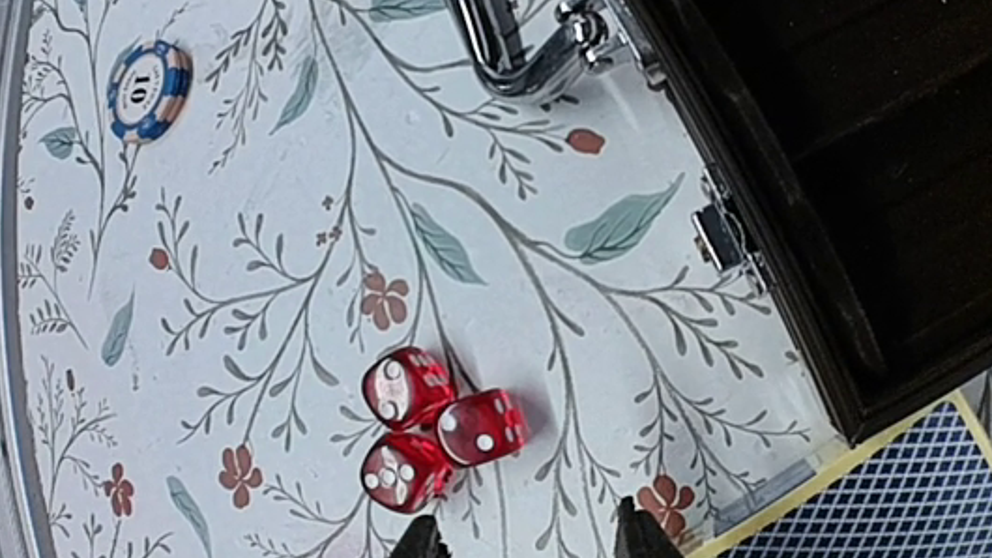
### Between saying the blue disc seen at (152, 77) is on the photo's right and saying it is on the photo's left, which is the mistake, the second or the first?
The first.

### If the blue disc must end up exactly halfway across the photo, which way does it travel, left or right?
Right.

